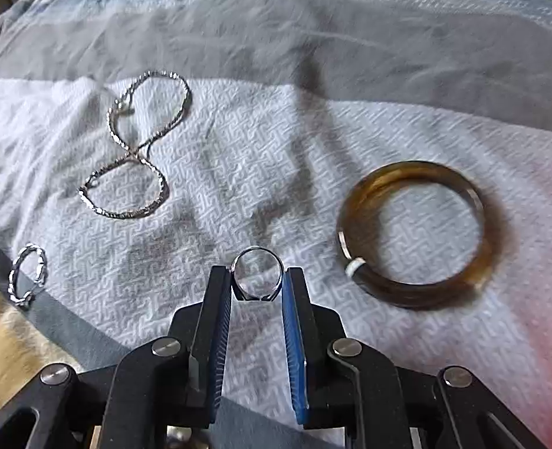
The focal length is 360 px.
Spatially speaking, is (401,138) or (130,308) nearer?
(130,308)

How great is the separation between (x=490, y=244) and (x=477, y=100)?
0.098 meters

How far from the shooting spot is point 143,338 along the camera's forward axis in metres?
0.148

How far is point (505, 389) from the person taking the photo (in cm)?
11.2

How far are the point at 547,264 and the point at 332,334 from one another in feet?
0.386

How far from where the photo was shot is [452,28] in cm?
23.8

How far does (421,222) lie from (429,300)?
3.9cm

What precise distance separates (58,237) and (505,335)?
0.768ft

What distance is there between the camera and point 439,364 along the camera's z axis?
0.415ft

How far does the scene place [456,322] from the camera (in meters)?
0.134

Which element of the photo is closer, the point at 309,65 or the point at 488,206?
the point at 488,206

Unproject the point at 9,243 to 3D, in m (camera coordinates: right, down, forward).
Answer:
(-0.176, 0.018, 0.195)

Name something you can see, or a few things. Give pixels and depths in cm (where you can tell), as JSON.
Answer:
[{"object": "striped bed", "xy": [307, 30], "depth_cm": 25.7}, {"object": "silver ring", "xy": [257, 278]}]

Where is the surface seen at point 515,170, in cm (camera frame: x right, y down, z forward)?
(12.6, -2.4, 16.0)

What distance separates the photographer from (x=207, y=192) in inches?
7.48

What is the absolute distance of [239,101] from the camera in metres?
0.226

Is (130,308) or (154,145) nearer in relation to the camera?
(130,308)

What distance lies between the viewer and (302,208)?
17.8 cm
